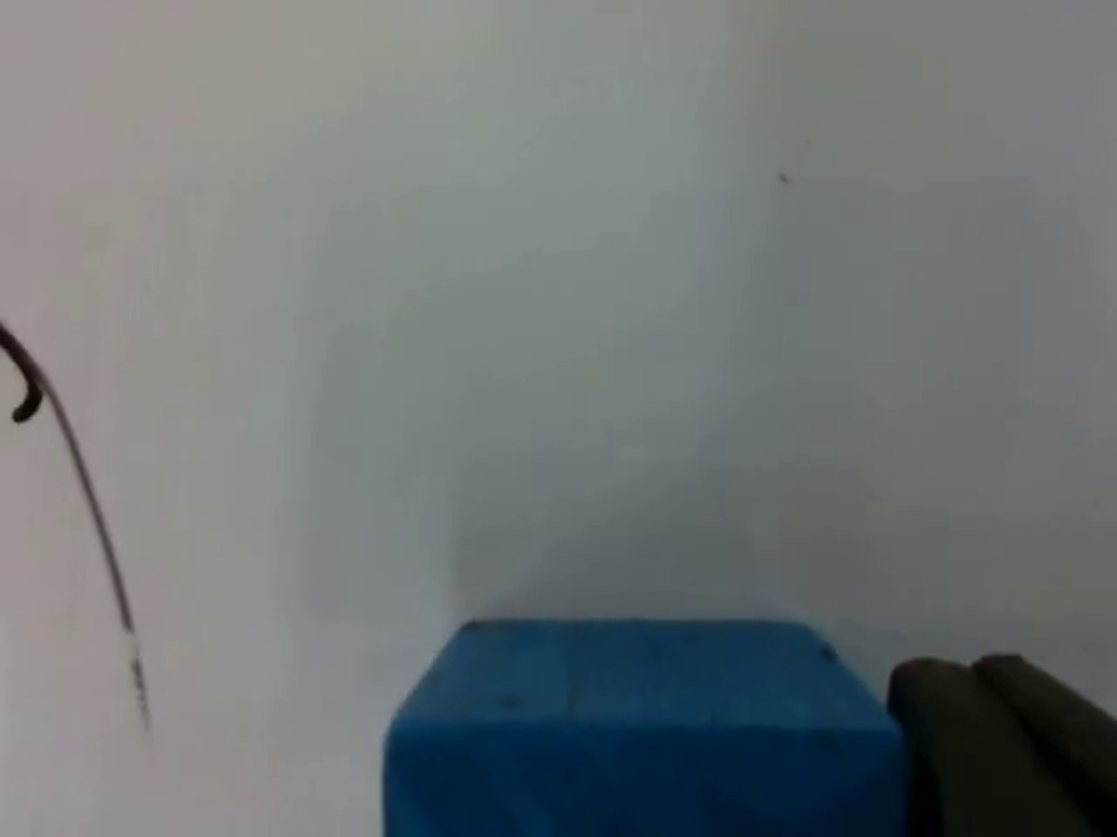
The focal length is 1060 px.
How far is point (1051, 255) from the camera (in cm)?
14.6
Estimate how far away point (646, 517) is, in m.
0.15
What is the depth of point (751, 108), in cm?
14.8
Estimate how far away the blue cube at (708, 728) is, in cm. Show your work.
True size: about 4.9 cm
Edges: (390, 728), (897, 728)
Size in pixels = 897 - 390 = 507 px
Depth = focal length * true size / size in pixels = 1060 * 4.9 / 507 = 10.2 cm
